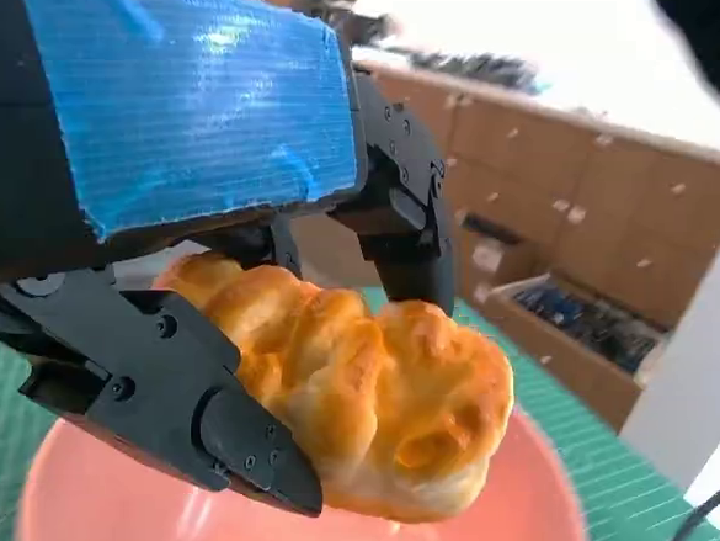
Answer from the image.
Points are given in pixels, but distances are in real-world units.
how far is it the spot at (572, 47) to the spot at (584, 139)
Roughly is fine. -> 0.4 metres
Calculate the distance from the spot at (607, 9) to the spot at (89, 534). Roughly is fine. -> 2.1 metres
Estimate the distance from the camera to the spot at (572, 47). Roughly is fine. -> 1.9 metres
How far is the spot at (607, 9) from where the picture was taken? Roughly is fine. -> 1.7 metres
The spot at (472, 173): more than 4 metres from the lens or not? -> no
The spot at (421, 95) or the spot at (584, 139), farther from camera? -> the spot at (421, 95)
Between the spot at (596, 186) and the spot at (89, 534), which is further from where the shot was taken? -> the spot at (596, 186)
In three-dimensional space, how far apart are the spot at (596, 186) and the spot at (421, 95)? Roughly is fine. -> 1.0 metres
